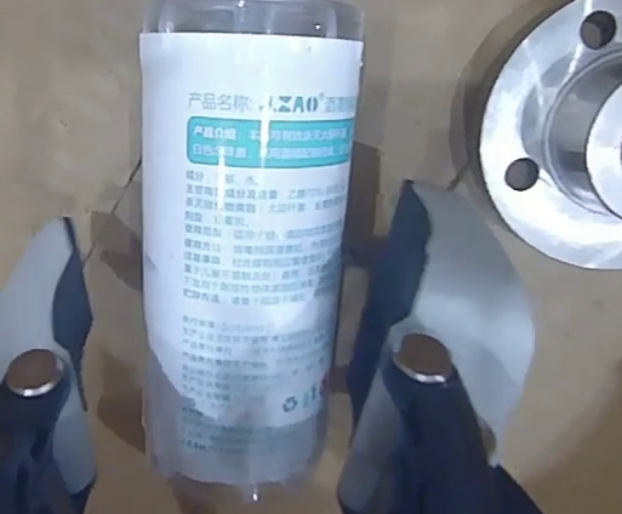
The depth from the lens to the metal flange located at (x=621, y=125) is 0.10 m.
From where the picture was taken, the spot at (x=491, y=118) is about 0.12 m away.
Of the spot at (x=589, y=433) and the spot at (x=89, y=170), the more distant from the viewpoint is the spot at (x=589, y=433).
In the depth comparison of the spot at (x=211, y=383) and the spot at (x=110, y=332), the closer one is the spot at (x=211, y=383).
